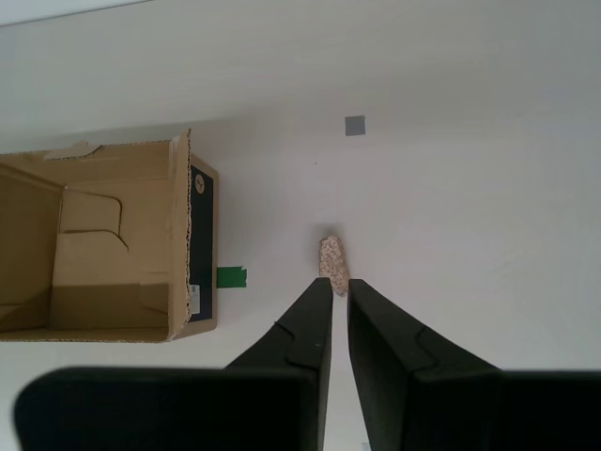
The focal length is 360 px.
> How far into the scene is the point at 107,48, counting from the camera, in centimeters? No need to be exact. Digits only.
54
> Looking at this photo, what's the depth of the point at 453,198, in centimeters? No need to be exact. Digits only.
43
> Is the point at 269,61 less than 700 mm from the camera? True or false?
true
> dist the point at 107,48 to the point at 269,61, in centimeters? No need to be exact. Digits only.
26
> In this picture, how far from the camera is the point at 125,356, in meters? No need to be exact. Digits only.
0.46
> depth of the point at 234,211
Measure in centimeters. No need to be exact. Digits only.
47
